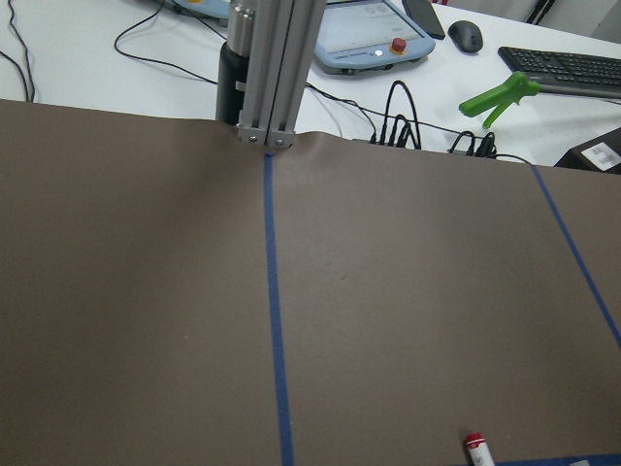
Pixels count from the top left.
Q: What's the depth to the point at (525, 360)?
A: 467 millimetres
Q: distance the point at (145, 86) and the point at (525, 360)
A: 674 millimetres
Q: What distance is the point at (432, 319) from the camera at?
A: 469 millimetres
